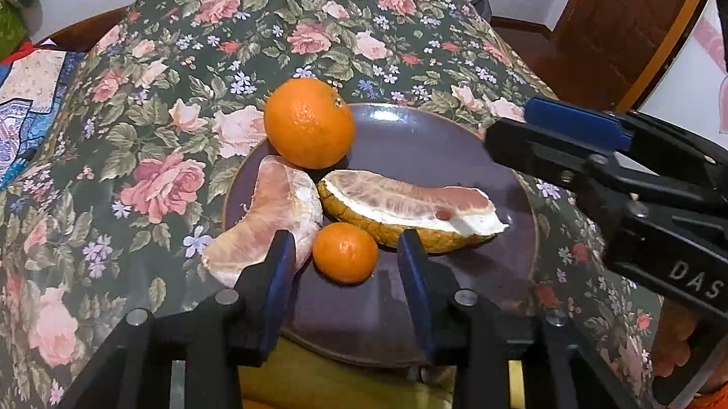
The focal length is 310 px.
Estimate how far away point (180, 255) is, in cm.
15.4
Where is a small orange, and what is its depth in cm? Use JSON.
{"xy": [309, 124], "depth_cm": 18.3}
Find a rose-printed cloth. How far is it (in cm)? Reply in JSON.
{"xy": [106, 227], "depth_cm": 15.0}
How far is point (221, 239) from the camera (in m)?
0.144
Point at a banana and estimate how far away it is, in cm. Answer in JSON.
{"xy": [366, 403], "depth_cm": 10.2}
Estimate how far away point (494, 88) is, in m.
0.315
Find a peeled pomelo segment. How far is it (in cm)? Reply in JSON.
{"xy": [284, 201], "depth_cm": 17.2}
